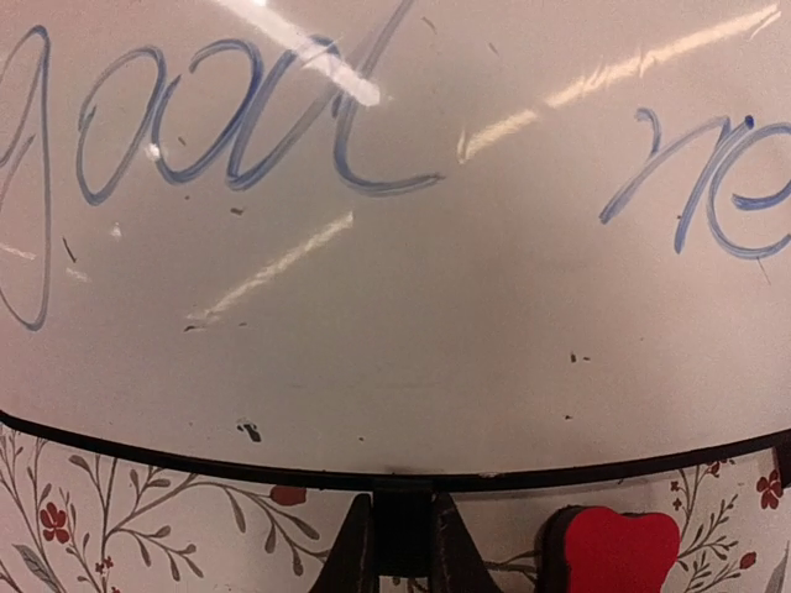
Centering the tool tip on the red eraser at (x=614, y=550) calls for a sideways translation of 5.7 centimeters right.
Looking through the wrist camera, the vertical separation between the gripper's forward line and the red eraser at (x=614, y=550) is 1.4 centimeters down.
